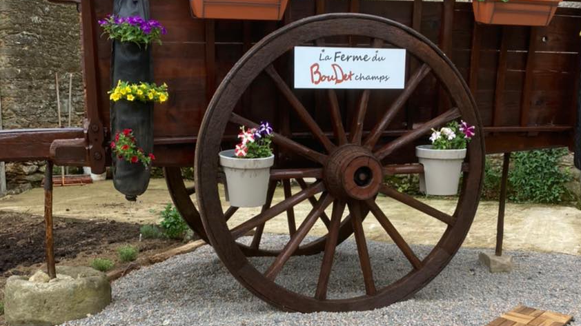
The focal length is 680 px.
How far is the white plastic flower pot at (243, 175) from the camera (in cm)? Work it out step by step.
Edge pixels: (233, 150), (234, 207)
True size ≈ 30.0 cm
Size in the image = √((234 − 233)² + (207 − 150)²) = 57 px
Distance = focal length × true size ÷ size in the image = 680 × 30.0 ÷ 57 = 357.9 cm
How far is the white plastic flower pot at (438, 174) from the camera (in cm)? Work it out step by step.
Edge pixels: (429, 145), (429, 196)
True size ≈ 29.4 cm
Size in the image = 196 − 145 = 51 px
Distance = focal length × true size ÷ size in the image = 680 × 29.4 ÷ 51 = 392.0 cm
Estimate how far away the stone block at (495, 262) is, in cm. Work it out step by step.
Edge pixels: (478, 260), (512, 263)
True size ≈ 24.0 cm
Size in the image = √((512 − 478)² + (263 − 260)²) = 34 px
Distance = focal length × true size ÷ size in the image = 680 × 24.0 ÷ 34 = 480.0 cm
